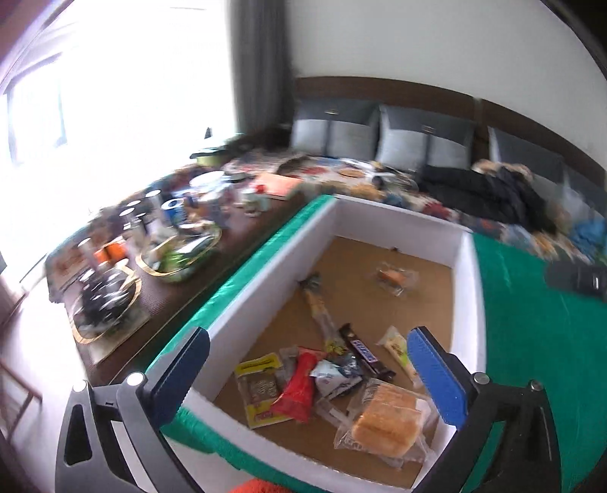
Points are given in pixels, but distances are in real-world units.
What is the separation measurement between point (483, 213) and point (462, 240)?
62.5 cm

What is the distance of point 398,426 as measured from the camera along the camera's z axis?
18.1 cm

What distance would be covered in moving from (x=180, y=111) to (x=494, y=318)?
1.97m

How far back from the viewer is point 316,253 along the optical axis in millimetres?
464

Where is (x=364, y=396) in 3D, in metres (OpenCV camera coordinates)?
(0.068, 0.161, 0.238)

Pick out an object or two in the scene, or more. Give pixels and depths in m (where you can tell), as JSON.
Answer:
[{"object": "white cardboard box", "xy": [465, 288], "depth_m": 0.334}, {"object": "bagged bread bun", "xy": [387, 425], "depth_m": 0.184}, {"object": "red packet", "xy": [300, 387], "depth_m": 0.235}, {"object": "white-and-blue packet", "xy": [334, 376], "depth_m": 0.251}, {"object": "clear-wrapped sausage", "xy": [395, 277]}]

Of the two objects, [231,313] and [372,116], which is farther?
[372,116]

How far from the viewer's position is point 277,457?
138 mm

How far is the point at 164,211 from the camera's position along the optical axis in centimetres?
66.4

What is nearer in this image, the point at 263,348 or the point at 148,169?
the point at 263,348

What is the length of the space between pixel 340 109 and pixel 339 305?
1330mm

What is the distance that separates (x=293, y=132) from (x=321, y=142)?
24.3cm

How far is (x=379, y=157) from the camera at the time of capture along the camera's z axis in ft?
4.08

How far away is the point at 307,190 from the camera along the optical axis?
1.06m

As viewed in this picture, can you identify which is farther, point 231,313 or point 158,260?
point 158,260

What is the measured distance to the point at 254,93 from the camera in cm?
133.2

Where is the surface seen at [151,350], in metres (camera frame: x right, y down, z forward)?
(-0.363, 0.209, 0.429)

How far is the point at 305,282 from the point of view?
415 millimetres
